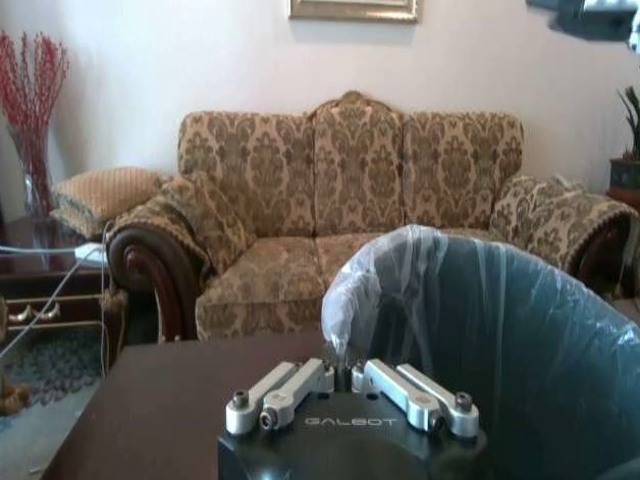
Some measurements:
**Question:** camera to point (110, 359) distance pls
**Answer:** 1.48 m

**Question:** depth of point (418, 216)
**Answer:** 1.85 m

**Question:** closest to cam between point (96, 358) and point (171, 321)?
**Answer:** point (171, 321)

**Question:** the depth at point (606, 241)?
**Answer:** 1.52 m

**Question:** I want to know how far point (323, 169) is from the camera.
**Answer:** 1.94 m

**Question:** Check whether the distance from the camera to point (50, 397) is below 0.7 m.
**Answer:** no

